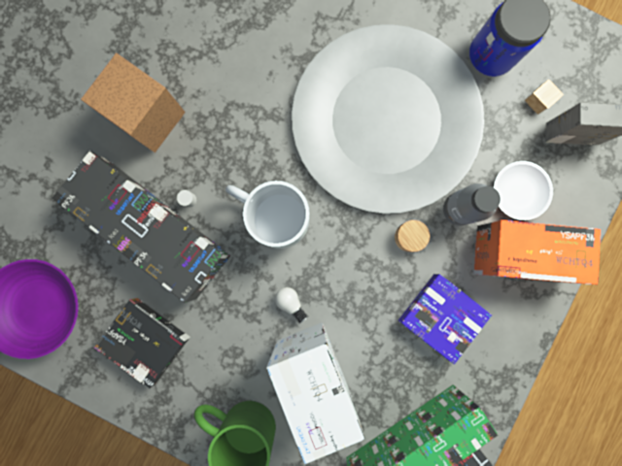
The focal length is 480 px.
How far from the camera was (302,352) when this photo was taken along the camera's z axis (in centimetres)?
47.2

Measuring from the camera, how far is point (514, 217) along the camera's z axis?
63.3 centimetres

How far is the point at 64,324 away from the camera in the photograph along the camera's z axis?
24.79 inches

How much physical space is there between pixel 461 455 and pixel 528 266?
0.230 meters

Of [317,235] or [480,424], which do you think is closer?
[480,424]

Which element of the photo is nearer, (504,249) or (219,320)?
(504,249)

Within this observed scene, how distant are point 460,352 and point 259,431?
0.268 meters

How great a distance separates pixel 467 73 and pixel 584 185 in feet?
0.729

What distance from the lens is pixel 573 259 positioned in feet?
1.855

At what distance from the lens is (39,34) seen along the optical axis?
26.14 inches

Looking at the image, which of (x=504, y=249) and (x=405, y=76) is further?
(x=405, y=76)

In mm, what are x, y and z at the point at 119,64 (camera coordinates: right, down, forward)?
(-227, -200, 566)

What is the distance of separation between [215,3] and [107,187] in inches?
11.87

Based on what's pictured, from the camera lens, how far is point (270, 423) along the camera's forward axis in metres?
0.597

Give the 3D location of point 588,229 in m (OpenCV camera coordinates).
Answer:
(0.330, -0.004, 0.568)

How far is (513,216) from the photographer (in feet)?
2.077

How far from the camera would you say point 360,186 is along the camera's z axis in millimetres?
641

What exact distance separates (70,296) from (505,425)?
23.63 inches

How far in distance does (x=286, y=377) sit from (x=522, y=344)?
35.3 centimetres

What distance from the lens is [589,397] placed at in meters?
1.408

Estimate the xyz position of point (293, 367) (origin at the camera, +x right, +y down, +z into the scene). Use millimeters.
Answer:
(-18, 132, 468)
